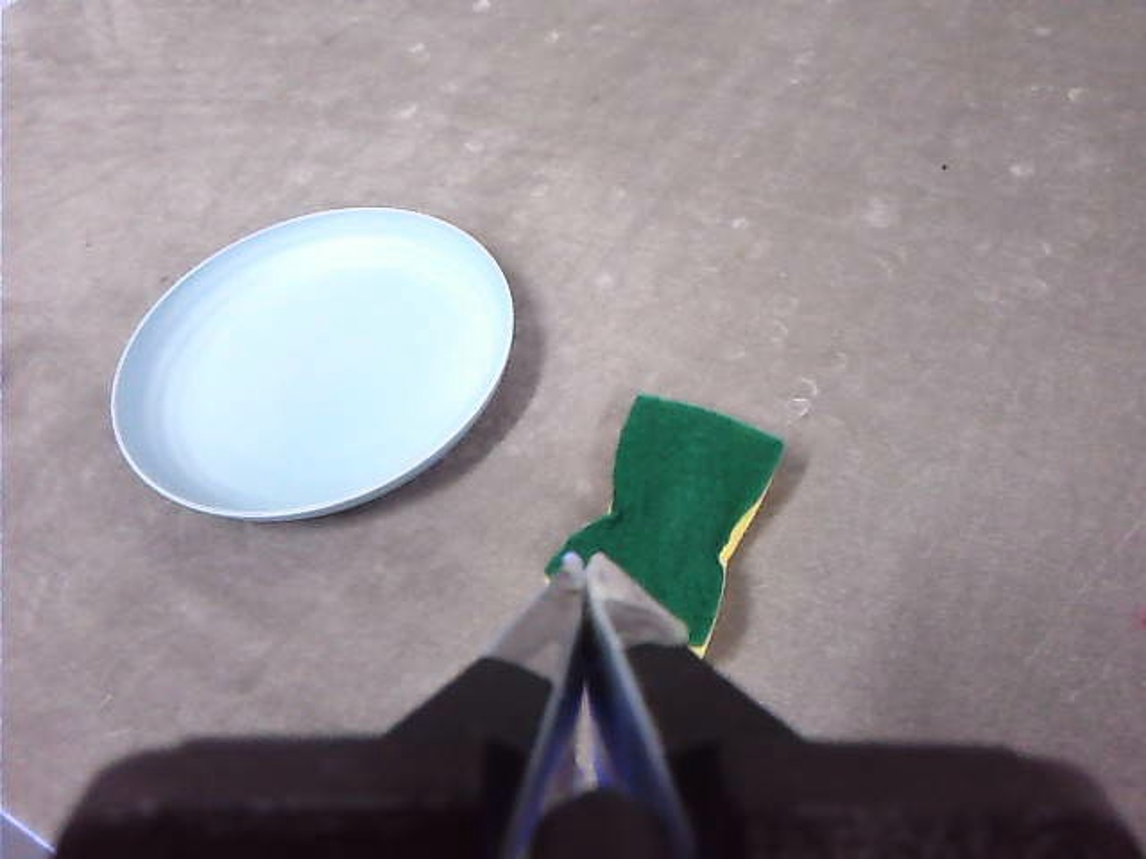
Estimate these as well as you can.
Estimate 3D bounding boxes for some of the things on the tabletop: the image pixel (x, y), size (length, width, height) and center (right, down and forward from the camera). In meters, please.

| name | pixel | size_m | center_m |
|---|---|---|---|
| light blue plate | [316, 364] | [0.191, 0.182, 0.023] | [-0.129, -0.037, 0.416] |

